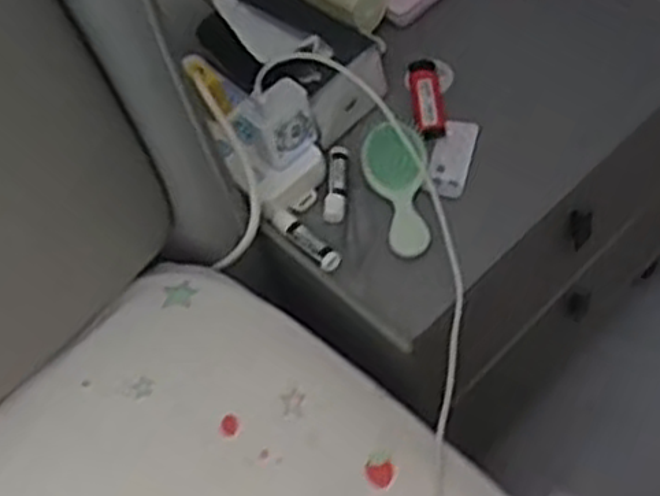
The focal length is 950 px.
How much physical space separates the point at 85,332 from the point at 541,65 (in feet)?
1.53

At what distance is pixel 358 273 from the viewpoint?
0.74 m

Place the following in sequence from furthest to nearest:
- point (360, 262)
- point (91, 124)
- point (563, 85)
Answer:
point (563, 85) → point (360, 262) → point (91, 124)

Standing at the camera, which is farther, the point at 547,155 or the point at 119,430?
the point at 547,155

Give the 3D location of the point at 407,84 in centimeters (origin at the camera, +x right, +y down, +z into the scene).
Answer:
(7.0, -14.6, 84.0)

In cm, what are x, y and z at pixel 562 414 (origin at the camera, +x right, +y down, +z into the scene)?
(29.0, 20.8, 116.3)

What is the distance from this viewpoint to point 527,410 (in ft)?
3.85

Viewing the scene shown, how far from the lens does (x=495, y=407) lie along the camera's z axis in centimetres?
118.0

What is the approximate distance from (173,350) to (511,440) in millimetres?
636

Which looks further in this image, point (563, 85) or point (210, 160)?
point (563, 85)

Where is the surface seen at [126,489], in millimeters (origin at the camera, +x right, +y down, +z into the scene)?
(-133, 160, 643)

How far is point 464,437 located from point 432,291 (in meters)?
0.52

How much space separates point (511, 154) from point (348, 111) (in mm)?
170

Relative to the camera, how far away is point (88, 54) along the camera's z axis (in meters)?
0.58

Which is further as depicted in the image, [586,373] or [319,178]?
[586,373]

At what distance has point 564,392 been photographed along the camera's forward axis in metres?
1.15

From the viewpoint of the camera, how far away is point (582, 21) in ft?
2.83

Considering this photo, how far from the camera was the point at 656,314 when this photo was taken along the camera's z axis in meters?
1.06

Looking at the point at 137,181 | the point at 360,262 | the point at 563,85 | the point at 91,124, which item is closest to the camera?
the point at 91,124

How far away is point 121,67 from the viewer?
0.57m

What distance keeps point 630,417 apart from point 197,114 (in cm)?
74.5

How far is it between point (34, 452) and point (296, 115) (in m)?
0.31

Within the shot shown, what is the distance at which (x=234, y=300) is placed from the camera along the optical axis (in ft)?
2.33
